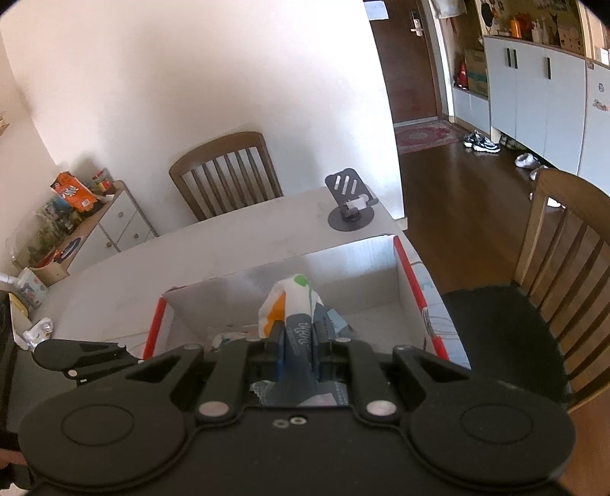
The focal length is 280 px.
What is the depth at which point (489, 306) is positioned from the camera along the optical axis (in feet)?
1.90

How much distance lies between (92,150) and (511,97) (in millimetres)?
2652

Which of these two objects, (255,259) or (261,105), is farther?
(261,105)

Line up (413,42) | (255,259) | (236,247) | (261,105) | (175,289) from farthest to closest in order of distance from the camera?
(413,42)
(261,105)
(236,247)
(255,259)
(175,289)

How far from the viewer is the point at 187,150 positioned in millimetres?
1129

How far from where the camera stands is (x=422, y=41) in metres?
1.97

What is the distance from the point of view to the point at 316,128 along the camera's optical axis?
1.12m

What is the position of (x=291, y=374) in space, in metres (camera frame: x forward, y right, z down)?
(0.116, -0.003, 0.050)

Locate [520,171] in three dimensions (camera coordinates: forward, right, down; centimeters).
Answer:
(157.5, 167.2, -66.6)

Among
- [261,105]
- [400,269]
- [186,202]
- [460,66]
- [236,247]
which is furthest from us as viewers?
[460,66]

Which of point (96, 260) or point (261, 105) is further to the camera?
point (261, 105)

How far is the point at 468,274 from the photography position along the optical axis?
1.18m

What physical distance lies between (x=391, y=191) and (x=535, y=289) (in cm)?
92.5

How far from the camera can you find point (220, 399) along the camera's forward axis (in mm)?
59

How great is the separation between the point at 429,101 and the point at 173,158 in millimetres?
2620

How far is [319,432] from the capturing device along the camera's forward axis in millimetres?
50

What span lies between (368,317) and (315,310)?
221 mm

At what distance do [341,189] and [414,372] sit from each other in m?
0.40

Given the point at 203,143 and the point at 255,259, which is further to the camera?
the point at 203,143

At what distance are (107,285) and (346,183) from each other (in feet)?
1.99

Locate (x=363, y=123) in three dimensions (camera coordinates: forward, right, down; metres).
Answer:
(1.112, 0.283, -0.595)

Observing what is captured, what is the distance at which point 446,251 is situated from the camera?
1.32 meters

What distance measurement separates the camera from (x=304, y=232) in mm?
498
